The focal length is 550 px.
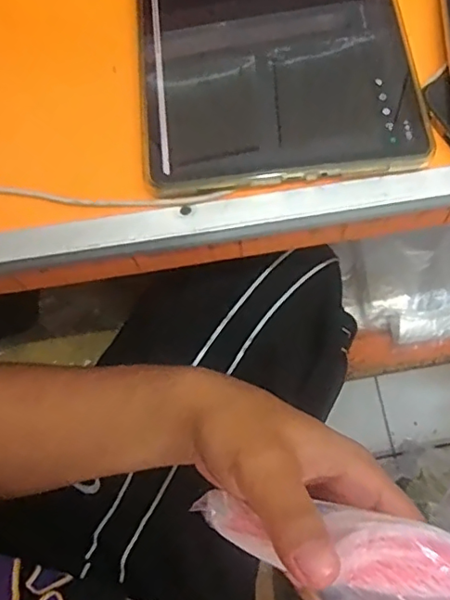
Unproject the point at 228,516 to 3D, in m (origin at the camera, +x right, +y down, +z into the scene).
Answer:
(0.003, 0.092, 0.243)

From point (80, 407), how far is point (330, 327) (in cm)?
25.7

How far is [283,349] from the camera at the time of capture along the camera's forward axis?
0.462 meters

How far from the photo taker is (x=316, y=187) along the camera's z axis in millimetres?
316

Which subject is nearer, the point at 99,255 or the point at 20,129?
the point at 99,255

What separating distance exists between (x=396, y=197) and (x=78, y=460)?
0.789 ft

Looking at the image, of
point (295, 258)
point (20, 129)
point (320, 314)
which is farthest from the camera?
point (320, 314)

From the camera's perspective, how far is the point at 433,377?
3.427ft

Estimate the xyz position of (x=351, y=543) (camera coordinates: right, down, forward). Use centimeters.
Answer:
(4.8, 9.1, 20.7)

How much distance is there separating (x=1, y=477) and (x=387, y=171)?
0.289 m

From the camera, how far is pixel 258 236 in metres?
0.327

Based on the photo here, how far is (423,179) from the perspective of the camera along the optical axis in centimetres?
31.1

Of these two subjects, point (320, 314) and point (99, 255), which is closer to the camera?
point (99, 255)

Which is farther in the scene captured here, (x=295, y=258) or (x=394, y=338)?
(x=394, y=338)

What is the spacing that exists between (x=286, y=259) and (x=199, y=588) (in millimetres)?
284

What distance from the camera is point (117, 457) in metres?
0.320

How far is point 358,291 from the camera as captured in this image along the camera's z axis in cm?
86.0

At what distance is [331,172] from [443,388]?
2.805 ft

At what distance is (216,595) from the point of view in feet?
1.567

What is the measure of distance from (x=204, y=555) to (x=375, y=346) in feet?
1.575

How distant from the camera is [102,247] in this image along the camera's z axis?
0.315 metres

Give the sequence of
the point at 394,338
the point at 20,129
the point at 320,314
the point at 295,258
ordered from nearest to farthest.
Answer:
1. the point at 20,129
2. the point at 295,258
3. the point at 320,314
4. the point at 394,338

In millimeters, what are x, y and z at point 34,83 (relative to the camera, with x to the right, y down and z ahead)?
(-130, -151, 385)
